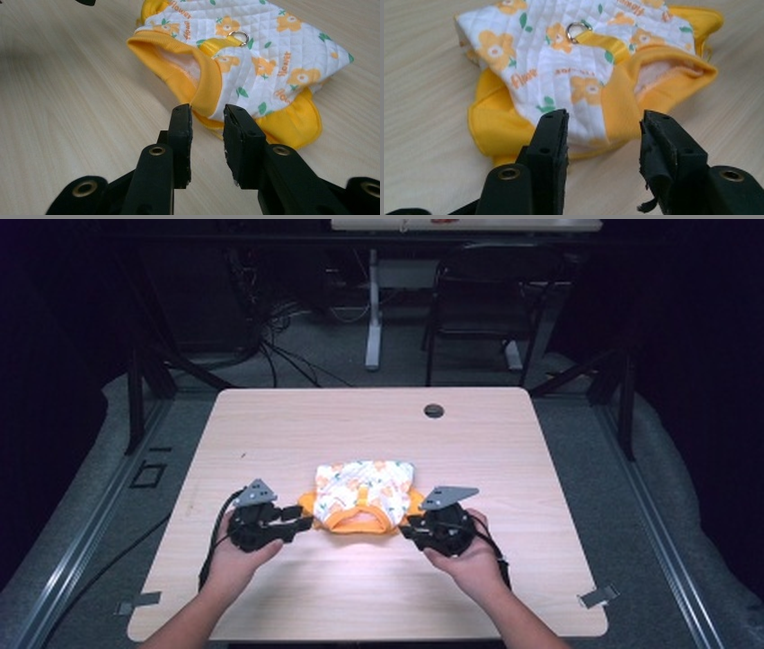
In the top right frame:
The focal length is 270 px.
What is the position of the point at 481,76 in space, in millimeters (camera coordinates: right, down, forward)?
(-64, -21, 187)

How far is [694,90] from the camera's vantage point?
203 millimetres

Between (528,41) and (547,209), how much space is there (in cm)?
15.1

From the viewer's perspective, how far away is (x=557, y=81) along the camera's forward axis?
187mm

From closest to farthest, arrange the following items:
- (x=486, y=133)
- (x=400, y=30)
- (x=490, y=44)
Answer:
(x=486, y=133)
(x=490, y=44)
(x=400, y=30)

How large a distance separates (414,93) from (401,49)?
0.050 metres

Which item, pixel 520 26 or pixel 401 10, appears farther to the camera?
pixel 401 10

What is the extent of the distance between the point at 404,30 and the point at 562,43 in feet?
0.455

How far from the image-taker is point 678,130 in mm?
86

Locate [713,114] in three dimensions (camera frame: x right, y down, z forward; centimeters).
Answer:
(12.2, 0.6, 22.8)

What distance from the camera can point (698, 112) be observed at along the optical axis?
227mm

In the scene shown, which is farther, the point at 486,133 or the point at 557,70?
the point at 557,70

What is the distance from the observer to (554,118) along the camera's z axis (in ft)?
0.319

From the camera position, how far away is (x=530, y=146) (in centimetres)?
7.9

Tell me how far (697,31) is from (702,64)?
62 mm

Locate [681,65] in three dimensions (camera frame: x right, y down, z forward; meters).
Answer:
(0.087, -0.034, 0.215)

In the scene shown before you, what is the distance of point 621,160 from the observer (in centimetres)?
19.1

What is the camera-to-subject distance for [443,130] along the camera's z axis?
0.607ft

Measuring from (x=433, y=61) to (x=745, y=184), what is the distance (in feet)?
0.747

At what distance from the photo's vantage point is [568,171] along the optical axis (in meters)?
0.180

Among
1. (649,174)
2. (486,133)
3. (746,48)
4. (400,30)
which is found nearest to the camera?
(649,174)

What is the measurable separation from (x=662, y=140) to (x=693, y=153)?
1.3 centimetres

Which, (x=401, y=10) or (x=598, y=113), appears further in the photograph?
(x=401, y=10)
